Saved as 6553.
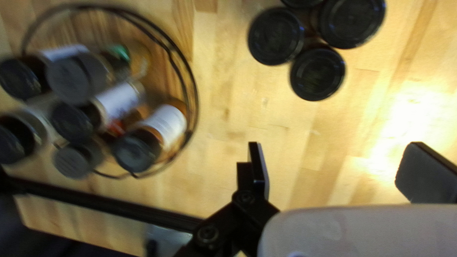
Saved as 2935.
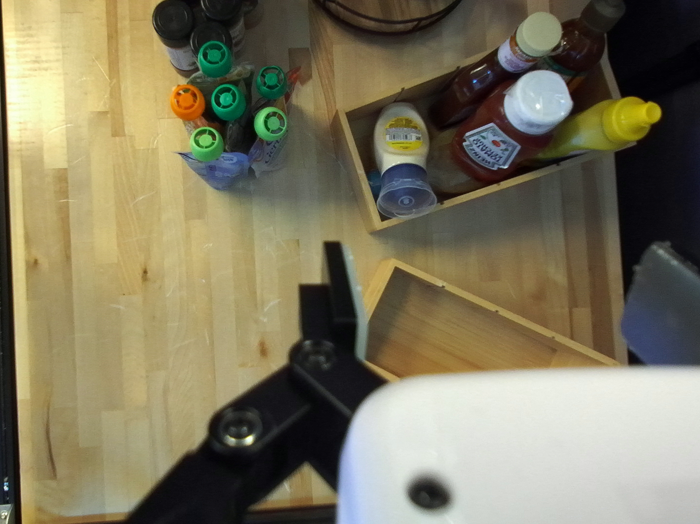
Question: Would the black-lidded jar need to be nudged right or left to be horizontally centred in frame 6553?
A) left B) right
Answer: A

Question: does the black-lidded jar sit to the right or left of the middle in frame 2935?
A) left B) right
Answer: A

